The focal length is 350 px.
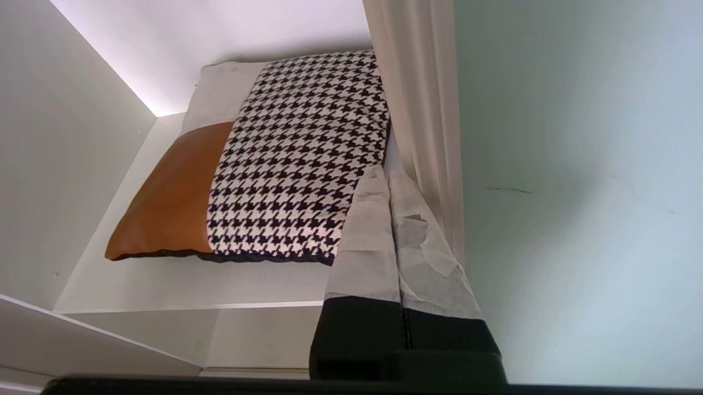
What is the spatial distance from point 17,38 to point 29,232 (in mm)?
320

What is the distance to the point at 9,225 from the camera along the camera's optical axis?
0.55 m

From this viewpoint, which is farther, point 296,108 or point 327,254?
point 296,108

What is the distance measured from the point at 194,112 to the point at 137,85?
241 mm

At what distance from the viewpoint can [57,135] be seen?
628 millimetres

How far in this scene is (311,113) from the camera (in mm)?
538

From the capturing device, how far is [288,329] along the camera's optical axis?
0.97 metres

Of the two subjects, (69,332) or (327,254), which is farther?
(69,332)

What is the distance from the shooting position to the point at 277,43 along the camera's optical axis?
0.67 meters

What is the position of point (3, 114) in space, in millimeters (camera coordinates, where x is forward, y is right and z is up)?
(550, -552, 135)

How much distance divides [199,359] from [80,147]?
0.62 m

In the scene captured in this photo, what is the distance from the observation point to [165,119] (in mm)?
838

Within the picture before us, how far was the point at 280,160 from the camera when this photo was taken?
0.49 m

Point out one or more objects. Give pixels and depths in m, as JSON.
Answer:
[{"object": "cushion", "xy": [275, 159], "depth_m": 0.493}]

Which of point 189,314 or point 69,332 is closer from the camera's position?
point 69,332

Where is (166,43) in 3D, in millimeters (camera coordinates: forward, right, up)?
(678, -364, 303)

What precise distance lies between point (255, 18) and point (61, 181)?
17.98 inches

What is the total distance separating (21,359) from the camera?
0.57 meters
